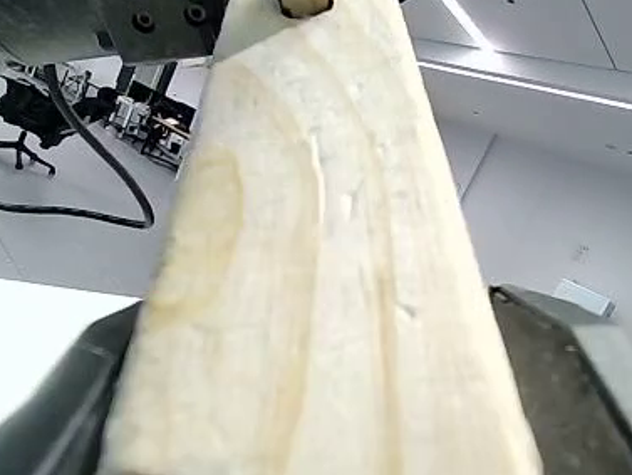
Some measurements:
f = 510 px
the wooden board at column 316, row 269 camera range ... 0.07 metres
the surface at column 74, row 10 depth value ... 0.16 metres
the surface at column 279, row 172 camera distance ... 0.08 metres
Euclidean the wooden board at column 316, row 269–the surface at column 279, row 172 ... 0.02 metres
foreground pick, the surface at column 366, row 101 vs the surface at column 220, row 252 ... the surface at column 220, row 252
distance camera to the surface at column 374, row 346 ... 0.06 metres
